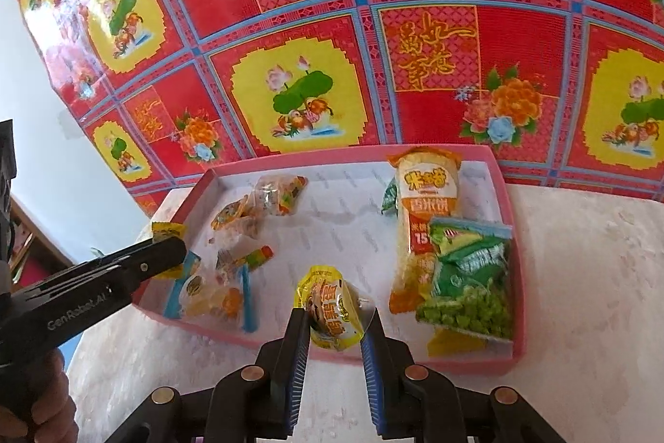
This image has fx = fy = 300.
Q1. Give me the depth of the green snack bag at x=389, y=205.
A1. roughly 0.214 meters

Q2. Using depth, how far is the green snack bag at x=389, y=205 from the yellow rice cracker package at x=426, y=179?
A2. roughly 0.047 meters

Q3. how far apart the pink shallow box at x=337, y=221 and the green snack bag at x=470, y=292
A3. roughly 0.135 meters

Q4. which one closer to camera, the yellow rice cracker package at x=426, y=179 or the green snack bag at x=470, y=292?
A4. the green snack bag

